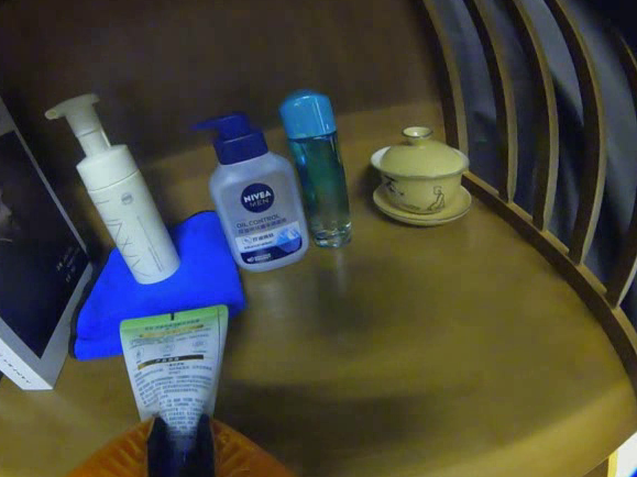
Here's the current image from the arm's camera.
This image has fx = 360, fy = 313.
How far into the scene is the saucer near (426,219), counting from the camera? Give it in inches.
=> 11.9
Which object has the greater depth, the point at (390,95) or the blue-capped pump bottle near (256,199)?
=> point at (390,95)
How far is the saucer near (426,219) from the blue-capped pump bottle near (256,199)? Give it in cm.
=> 14.7
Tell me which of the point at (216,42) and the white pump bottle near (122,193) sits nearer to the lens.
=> white pump bottle near (122,193)
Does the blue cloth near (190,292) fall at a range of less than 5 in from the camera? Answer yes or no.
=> No.
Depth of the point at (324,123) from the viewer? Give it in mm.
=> 242
